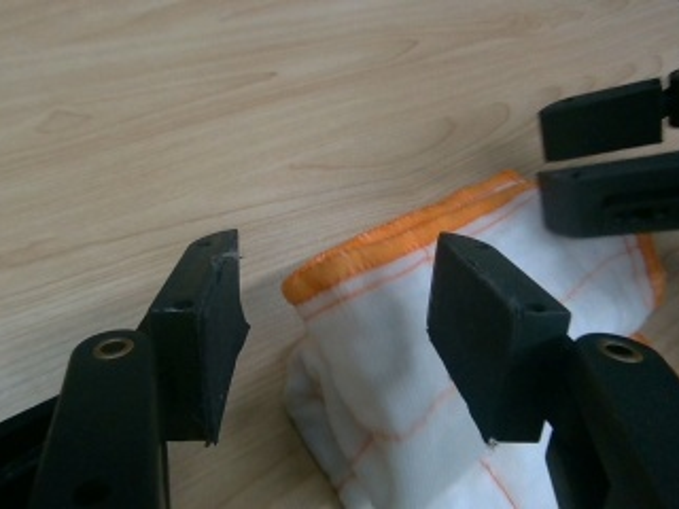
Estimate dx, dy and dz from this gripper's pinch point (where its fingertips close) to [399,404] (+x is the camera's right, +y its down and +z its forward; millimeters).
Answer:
(16, 33, 9)

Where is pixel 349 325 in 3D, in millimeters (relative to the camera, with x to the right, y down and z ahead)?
(2, 19, 123)

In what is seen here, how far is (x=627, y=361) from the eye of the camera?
0.067 m

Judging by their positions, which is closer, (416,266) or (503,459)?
(416,266)

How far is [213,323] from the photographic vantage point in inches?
3.11

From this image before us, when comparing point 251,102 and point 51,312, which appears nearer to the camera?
point 51,312

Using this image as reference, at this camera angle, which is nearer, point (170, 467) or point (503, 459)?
point (170, 467)

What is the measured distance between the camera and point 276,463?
137 mm

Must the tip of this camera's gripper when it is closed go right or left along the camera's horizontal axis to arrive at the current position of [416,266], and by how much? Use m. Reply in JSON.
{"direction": "right", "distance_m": 0.021}

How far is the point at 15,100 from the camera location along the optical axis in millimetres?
176

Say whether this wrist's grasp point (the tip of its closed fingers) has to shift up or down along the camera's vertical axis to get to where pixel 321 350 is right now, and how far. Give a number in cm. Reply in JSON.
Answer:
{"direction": "down", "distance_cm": 2.0}

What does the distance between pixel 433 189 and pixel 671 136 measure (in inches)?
6.94

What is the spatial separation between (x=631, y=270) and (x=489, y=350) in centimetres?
13.5

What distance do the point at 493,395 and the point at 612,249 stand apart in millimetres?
131

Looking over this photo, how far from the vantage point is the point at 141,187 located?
17.2 cm

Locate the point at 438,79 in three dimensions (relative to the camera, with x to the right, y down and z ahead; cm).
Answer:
(5.4, -9.8, 26.1)

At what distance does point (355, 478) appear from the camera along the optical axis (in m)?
0.130

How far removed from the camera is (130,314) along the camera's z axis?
0.479ft

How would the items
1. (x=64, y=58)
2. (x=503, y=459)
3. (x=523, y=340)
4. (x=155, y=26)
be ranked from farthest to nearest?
(x=155, y=26) → (x=64, y=58) → (x=503, y=459) → (x=523, y=340)

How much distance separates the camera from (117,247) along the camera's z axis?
157 millimetres

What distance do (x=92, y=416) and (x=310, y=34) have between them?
0.243m

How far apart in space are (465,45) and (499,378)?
26.4 cm

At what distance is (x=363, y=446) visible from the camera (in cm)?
12.4

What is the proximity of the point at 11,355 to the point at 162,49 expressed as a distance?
15.7 cm

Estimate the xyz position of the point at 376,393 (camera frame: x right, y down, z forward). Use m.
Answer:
(0.009, 0.036, 0.121)

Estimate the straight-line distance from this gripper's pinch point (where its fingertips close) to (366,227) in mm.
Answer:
82

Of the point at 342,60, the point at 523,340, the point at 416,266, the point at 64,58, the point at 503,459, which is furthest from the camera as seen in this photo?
the point at 342,60
